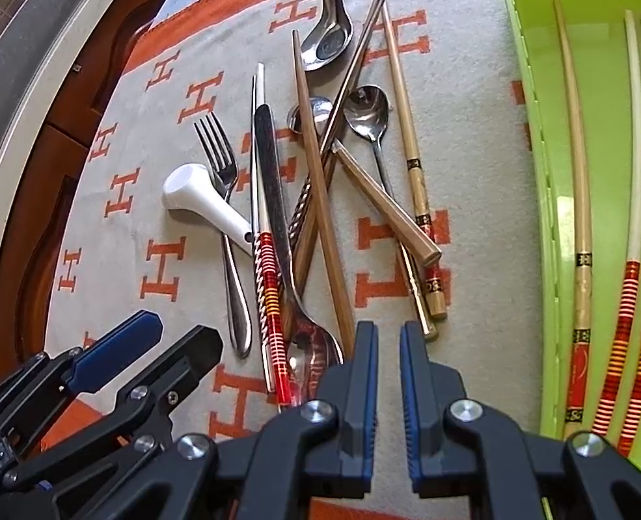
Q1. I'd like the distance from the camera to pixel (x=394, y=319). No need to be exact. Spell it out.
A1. Eighteen centimetres

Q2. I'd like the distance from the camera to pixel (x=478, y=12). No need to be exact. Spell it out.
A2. Twenty centimetres

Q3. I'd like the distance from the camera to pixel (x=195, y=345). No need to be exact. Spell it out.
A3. Sixteen centimetres

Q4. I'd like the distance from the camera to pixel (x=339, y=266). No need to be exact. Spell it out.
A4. Nineteen centimetres

